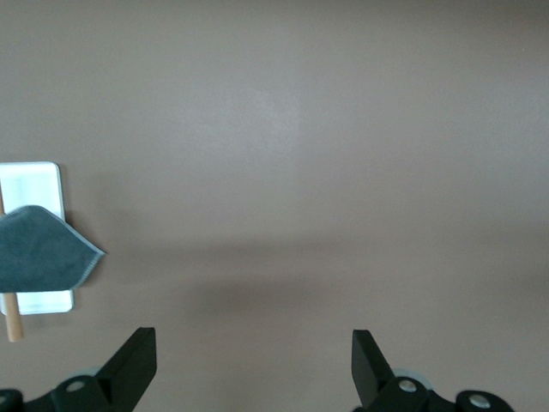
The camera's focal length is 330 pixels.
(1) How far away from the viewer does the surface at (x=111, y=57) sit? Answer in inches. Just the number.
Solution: 19.7
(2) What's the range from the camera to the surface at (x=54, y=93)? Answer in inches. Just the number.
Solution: 19.7
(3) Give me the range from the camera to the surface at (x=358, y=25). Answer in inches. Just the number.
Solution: 20.4
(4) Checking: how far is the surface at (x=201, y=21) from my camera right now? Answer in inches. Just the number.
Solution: 19.8
